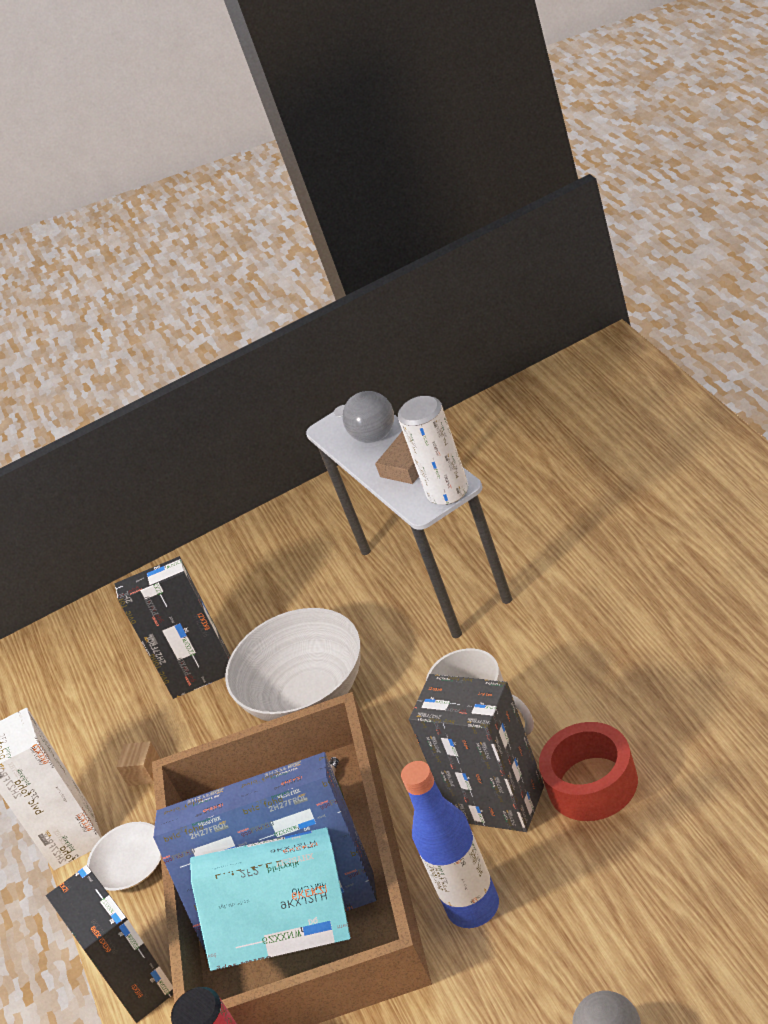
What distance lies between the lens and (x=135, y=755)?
2037 mm

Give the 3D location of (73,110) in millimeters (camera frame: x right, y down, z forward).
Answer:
(-898, -1161, 4657)

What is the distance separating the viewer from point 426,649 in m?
2.082

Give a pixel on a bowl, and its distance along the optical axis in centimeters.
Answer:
(125, 856), 196.1 centimeters

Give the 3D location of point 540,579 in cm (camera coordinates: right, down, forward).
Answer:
(20.6, 8.9, 211.7)

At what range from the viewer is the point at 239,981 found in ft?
5.831

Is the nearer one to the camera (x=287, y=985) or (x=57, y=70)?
(x=287, y=985)

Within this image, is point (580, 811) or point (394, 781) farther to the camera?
point (394, 781)

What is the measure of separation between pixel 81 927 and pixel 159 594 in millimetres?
475

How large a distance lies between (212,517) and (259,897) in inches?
32.20

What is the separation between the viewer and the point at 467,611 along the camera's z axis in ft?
6.930

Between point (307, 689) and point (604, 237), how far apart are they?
83.2 centimetres

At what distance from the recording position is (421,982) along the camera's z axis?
170.1 centimetres

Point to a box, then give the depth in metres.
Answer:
[44, 792], 1.911 metres

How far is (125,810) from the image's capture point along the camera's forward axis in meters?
2.024

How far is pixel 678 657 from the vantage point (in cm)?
194.7

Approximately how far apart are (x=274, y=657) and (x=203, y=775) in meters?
0.206

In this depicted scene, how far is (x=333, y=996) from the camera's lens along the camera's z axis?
1.688 m

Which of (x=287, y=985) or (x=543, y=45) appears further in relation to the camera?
(x=543, y=45)
